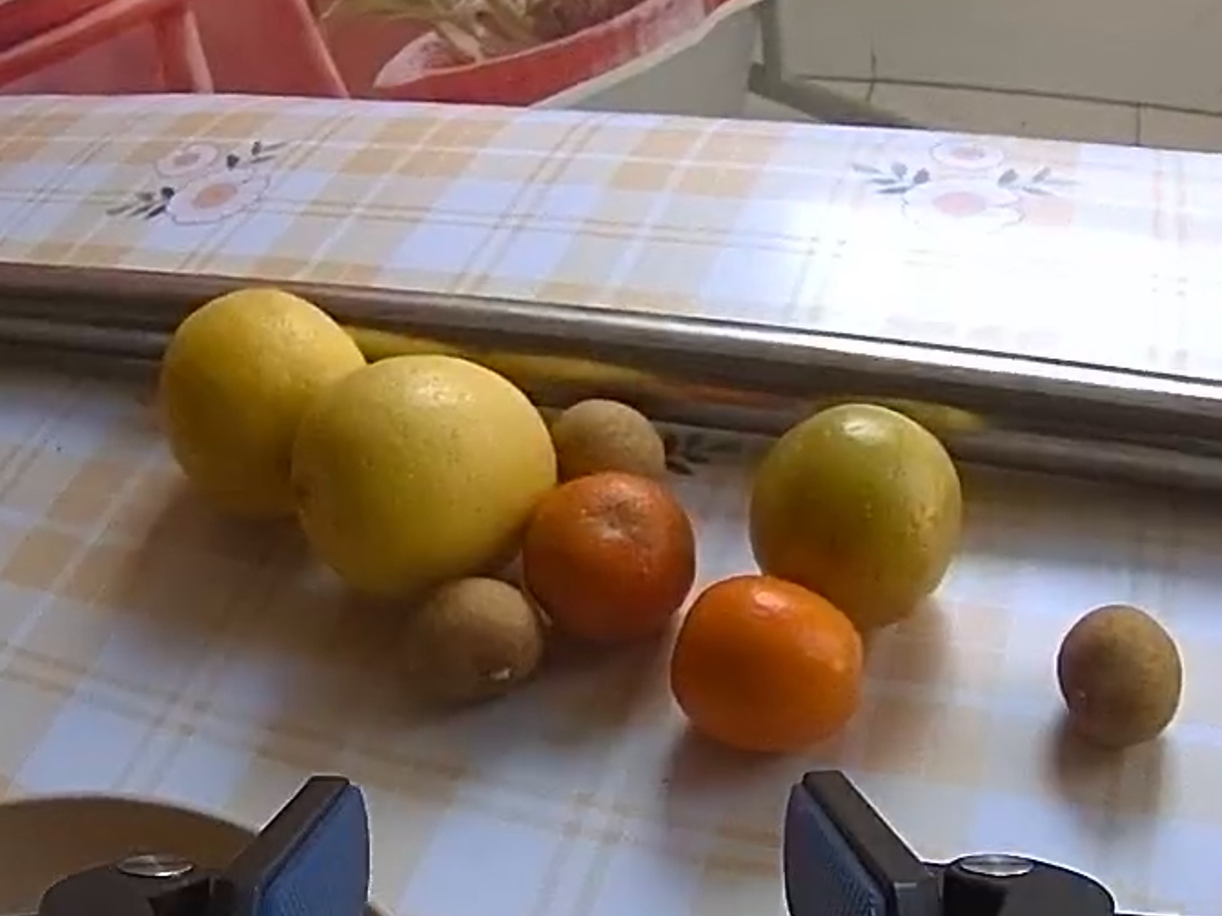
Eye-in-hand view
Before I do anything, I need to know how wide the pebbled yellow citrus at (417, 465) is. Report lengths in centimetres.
It's about 5.8 centimetres across.
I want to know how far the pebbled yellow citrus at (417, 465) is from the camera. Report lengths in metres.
It's 0.290 metres away.
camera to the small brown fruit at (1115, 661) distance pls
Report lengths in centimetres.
25.2 centimetres from the camera.
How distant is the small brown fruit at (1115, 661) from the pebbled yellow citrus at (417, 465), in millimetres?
Approximately 150 millimetres.
